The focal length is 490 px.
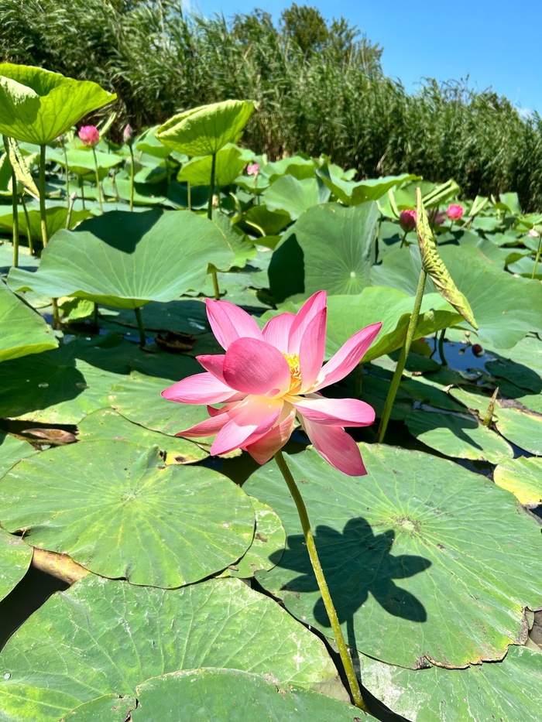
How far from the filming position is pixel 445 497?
1.21m

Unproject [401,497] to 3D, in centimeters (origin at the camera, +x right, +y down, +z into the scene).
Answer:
(32, 33, 118)

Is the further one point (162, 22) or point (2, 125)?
point (162, 22)

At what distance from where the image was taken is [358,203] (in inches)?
121

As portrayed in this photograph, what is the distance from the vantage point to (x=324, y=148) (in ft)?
23.2

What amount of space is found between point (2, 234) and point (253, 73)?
17.6 ft

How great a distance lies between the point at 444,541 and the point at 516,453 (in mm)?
734

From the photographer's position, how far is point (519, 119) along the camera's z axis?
7812 mm

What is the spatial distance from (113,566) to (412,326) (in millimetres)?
860

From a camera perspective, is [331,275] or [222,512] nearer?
[222,512]

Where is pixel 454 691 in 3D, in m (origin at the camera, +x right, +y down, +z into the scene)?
(0.29, 0.52, 0.77)

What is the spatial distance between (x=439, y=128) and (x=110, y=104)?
4.80m

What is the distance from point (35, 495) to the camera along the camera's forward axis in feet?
3.43

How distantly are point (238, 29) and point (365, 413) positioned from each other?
12.5 m

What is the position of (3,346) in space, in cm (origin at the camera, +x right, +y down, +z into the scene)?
(-71, -4, 130)

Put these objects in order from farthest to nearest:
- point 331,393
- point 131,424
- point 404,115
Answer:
1. point 404,115
2. point 331,393
3. point 131,424

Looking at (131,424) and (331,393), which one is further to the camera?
(331,393)

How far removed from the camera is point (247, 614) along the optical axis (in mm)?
830

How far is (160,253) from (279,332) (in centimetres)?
120

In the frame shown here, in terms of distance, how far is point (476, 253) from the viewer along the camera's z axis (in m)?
2.07

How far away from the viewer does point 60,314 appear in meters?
2.04

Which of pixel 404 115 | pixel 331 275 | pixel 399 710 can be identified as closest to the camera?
pixel 399 710

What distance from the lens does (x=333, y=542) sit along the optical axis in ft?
3.32
